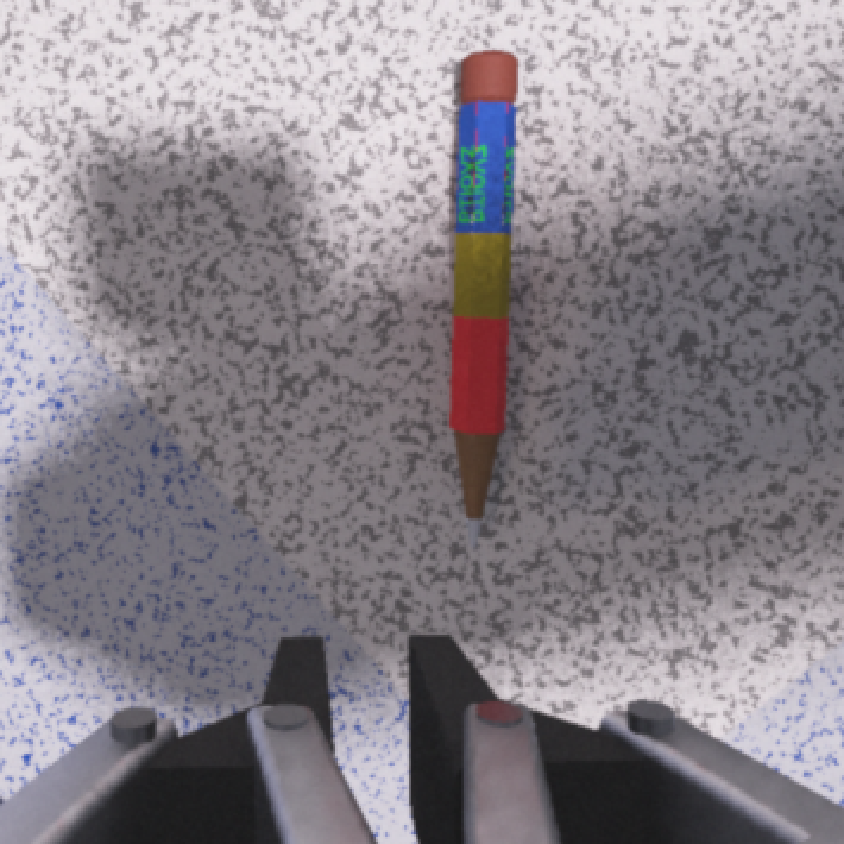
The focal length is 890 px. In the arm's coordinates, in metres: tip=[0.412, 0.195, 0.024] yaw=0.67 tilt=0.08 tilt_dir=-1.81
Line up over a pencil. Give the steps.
Pencil: pixel (483, 269)
Going straight down, the gripper lands at: (357, 560)
Offset right in the image ≈ 0.024 m
Offset up in the image ≈ 0.060 m
Image right, in the arm's axes = (cos(yaw), sin(yaw)) = (cos(0.67), sin(0.67)) = (0.784, 0.621)
Image up, in the arm's axes = (-sin(yaw), cos(yaw)) = (-0.621, 0.784)
Move = offset right * image right + offset up * image up = 0.024 * (0.784, 0.621) + 0.060 * (-0.621, 0.784) = (-0.018, 0.062) m
New position = tip + move = (0.412, 0.195) + (-0.018, 0.062) = (0.394, 0.257) m
Length of the move = sqrt((-0.018)^2 + 0.062^2) = 0.065 m
Already lined up (within 0.02 m)? 0.065 >= 0.02, so no
